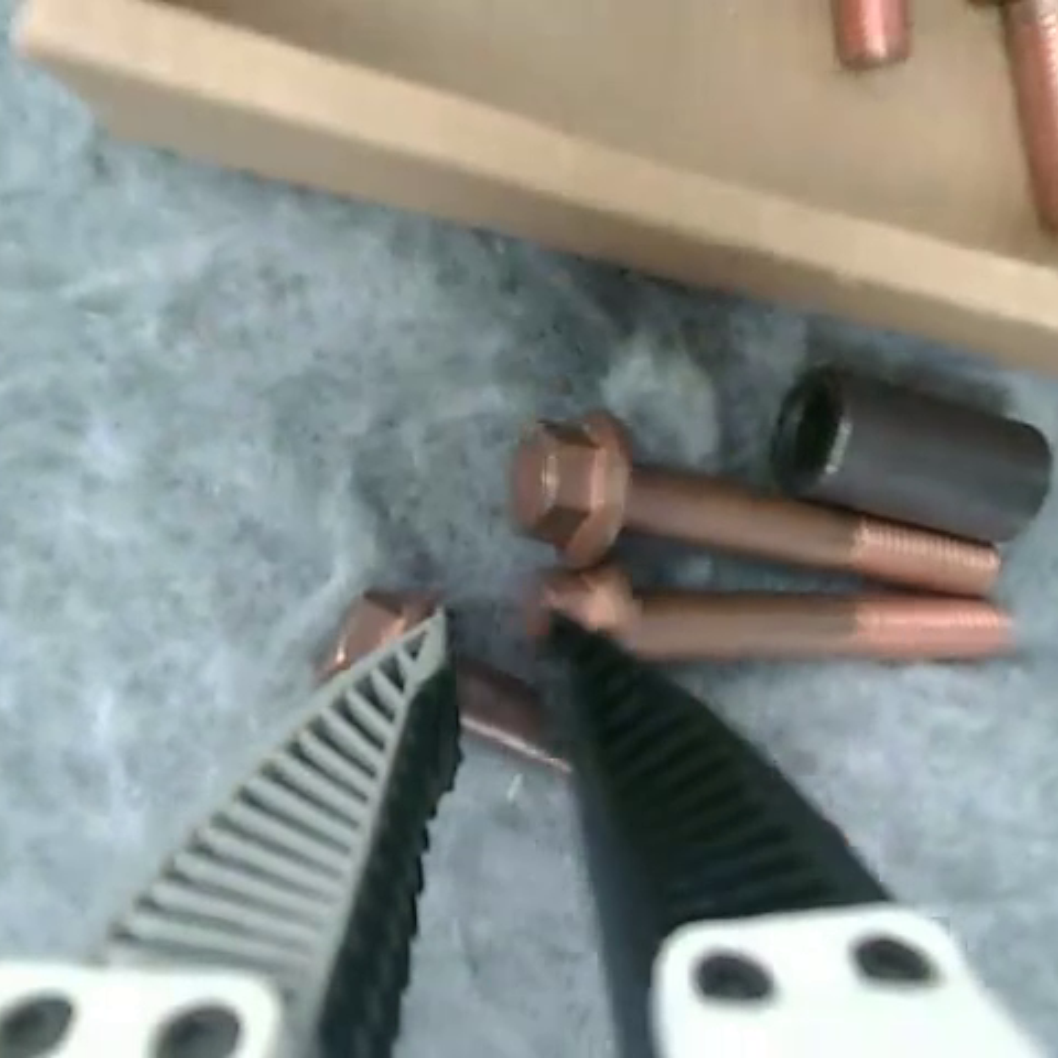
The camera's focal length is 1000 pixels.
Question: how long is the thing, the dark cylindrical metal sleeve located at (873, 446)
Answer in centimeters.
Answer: 3.5 centimetres.

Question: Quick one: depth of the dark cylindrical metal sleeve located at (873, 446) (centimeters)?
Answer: 12.3 centimetres.

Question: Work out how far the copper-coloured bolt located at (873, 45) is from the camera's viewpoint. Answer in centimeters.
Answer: 12.2 centimetres.

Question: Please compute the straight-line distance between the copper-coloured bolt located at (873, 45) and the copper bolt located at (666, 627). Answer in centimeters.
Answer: 7.6 centimetres.

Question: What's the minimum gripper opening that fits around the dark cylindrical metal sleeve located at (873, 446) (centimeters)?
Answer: 1.6 centimetres.

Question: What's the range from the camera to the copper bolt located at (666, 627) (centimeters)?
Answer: 12.7 centimetres.

